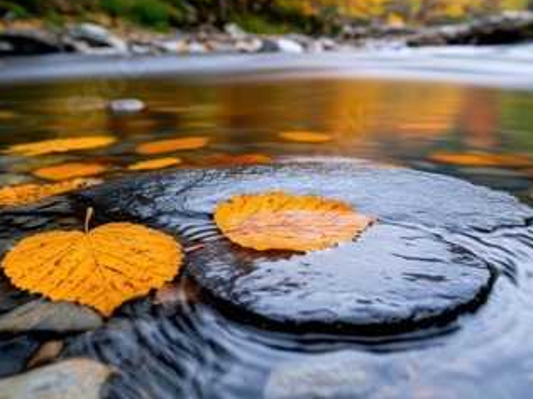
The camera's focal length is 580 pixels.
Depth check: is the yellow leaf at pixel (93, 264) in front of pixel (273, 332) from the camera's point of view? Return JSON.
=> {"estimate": false}
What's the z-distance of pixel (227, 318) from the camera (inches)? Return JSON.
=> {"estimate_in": 8.0}
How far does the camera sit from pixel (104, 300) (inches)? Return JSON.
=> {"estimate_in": 8.1}
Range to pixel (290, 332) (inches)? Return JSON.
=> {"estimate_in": 7.7}
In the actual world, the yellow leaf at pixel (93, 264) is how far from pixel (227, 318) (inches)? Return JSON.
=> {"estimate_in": 2.5}
